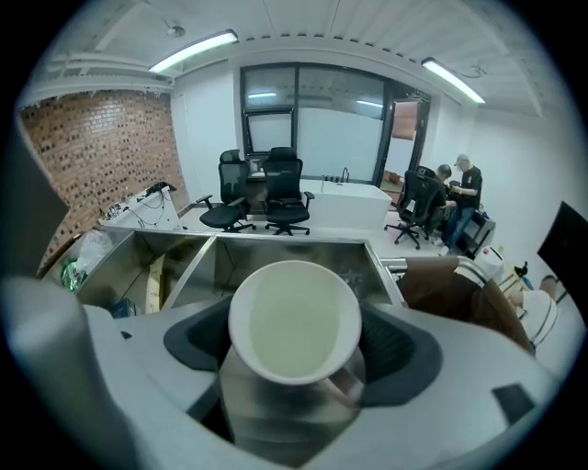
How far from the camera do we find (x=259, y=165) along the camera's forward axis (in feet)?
7.472

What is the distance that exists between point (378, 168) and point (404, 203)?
106.6 centimetres

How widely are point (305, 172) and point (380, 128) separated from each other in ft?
5.464

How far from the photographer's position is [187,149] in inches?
79.01

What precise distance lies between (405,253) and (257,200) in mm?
2276

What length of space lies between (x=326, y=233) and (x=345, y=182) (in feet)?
3.817

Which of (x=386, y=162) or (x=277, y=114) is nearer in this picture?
(x=277, y=114)

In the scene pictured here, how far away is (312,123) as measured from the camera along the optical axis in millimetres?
2006

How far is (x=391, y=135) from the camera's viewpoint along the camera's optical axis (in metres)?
2.265

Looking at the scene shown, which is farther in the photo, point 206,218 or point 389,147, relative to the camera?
point 389,147

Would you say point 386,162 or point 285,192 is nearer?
point 285,192

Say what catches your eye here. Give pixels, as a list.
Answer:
- white cup [294,320]

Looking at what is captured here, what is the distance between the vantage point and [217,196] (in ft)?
8.490

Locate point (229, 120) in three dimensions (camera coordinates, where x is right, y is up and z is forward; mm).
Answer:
(-1075, 1830, 1774)

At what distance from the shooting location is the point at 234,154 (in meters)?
1.471

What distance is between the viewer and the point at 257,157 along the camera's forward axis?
7.937 ft

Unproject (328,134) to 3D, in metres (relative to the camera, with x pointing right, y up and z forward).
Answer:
(0.594, 1.720, 2.099)

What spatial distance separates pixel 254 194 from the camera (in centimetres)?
184.7
